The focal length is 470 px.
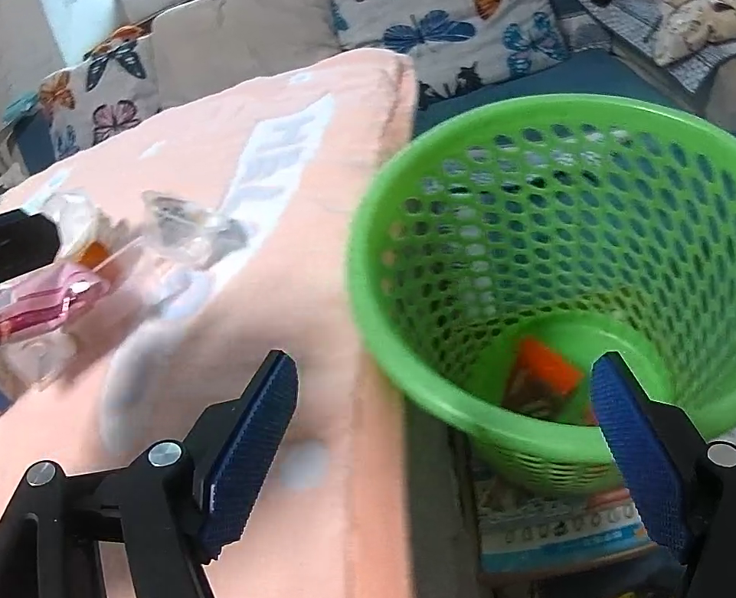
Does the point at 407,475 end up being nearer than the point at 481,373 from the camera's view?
Yes

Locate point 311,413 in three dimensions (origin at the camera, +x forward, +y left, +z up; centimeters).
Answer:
(21.1, 2.7, -5.3)

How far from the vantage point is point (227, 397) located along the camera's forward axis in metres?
0.234

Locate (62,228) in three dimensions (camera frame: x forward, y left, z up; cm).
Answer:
(33.0, 25.7, 4.7)

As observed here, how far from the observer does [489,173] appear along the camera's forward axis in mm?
337

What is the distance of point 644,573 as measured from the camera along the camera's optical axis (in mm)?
331

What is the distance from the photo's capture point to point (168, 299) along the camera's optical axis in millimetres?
312

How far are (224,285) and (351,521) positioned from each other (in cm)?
18.2

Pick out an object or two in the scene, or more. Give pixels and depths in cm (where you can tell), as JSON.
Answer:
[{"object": "orange wrapper", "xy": [544, 373], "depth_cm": 42.6}, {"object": "green mesh basket", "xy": [586, 269]}, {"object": "pink-blanketed table", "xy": [210, 360], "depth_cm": 25.6}]

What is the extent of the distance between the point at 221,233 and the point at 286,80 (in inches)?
12.65

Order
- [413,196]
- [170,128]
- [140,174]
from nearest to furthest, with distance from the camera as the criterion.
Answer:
1. [413,196]
2. [140,174]
3. [170,128]

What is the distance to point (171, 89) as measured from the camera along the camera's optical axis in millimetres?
1212

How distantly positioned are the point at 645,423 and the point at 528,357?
0.377 meters

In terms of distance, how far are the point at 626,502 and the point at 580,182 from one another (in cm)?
27.9

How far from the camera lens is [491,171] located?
336 mm

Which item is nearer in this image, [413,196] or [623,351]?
[413,196]

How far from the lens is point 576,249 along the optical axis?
1.274 ft

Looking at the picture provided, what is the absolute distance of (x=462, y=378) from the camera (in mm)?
421
